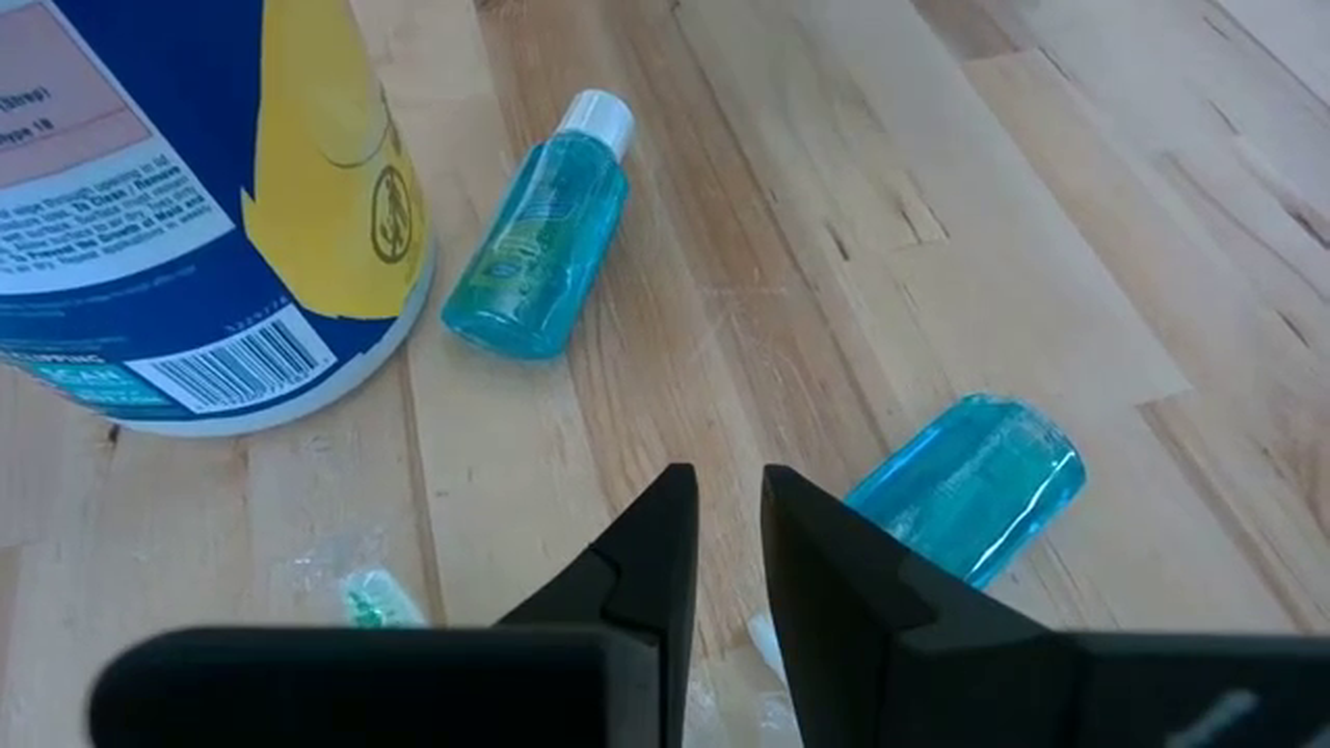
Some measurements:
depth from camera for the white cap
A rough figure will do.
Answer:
Around 21cm
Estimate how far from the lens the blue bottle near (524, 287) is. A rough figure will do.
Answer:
Around 18cm
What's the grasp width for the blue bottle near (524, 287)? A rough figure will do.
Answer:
Around 3cm
